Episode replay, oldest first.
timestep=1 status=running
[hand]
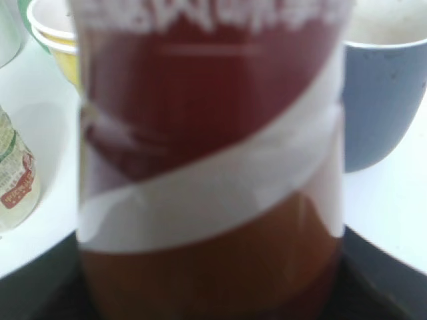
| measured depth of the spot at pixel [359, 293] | 6.2 centimetres |
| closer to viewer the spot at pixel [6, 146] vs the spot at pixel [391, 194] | the spot at pixel [6, 146] |
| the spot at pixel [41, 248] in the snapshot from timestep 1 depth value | 16.1 centimetres |
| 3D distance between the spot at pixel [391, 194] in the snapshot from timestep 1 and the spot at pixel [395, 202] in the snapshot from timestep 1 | 0.5 centimetres |
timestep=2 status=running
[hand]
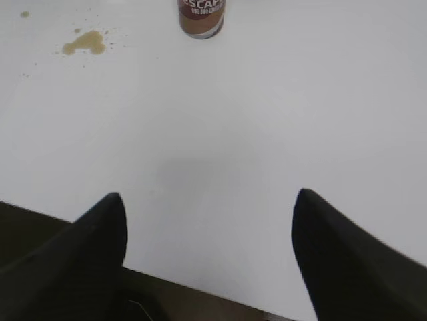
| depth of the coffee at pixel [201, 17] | 38.0 centimetres |
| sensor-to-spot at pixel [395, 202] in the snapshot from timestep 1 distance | 17.9 centimetres |
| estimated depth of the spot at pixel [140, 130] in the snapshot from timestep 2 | 36.3 centimetres |
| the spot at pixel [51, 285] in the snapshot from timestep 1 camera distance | 6.6 centimetres |
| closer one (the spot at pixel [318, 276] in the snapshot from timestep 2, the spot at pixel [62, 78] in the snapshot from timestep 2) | the spot at pixel [318, 276] in the snapshot from timestep 2 |
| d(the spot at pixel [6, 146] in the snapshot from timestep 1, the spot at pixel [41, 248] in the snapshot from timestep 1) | 5.2 centimetres |
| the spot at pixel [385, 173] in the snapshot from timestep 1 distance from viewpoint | 19.2 centimetres |
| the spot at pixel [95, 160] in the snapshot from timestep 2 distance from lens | 34.8 centimetres |
